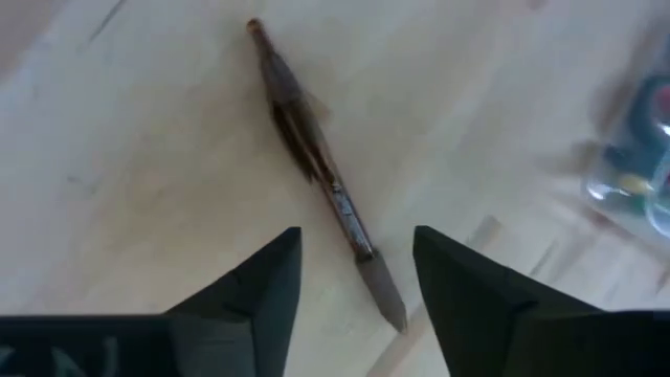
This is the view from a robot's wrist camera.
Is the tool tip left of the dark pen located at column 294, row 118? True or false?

False

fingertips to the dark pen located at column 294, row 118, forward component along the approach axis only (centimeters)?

3.4 cm in the pointing direction.

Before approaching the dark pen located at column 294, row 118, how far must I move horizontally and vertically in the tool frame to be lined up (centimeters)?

The gripper should go 2.5 cm left and 3.5 cm up.

